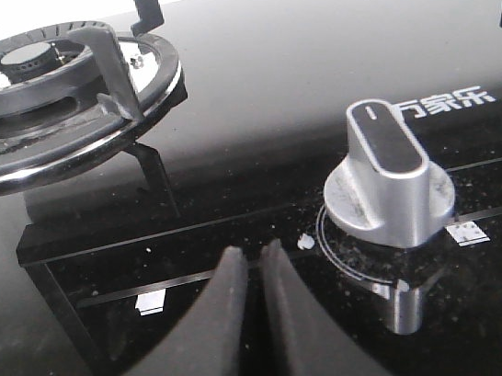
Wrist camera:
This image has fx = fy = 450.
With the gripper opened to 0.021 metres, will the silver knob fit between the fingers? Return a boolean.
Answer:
false
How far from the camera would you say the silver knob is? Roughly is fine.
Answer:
0.13 metres
